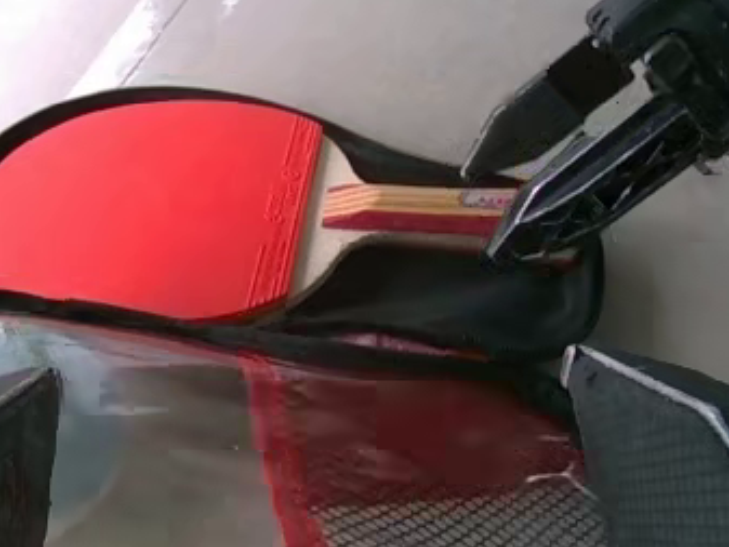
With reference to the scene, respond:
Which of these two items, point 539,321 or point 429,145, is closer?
point 539,321

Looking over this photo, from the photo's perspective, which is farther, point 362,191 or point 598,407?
point 362,191

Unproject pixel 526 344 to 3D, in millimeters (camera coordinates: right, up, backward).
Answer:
(52, -24, -292)

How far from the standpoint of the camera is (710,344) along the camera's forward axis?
1.043 feet

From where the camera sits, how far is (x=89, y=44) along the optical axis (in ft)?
1.492

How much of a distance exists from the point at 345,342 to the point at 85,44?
0.265 meters

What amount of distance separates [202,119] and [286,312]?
0.124 meters

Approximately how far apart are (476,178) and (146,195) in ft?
0.441

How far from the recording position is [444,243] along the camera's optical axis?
0.336 meters

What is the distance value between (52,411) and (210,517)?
166 mm

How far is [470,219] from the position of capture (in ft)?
1.091

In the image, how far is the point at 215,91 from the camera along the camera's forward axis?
0.409 meters

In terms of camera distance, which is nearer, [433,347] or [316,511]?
[316,511]

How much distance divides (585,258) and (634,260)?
3.3cm

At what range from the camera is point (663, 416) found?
3.38 inches

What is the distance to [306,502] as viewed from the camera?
25.2 cm

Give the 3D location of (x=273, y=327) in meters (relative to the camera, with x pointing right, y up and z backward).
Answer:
(-0.032, -0.019, -0.296)

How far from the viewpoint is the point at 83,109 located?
396 millimetres

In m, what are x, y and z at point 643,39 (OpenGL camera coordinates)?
(0.081, 0.068, -0.275)

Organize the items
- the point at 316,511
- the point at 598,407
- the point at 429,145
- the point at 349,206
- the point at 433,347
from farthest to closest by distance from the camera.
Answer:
the point at 429,145, the point at 349,206, the point at 433,347, the point at 316,511, the point at 598,407

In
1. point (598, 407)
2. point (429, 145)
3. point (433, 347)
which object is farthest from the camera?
point (429, 145)

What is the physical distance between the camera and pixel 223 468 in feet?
0.874

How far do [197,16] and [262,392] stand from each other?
0.926ft
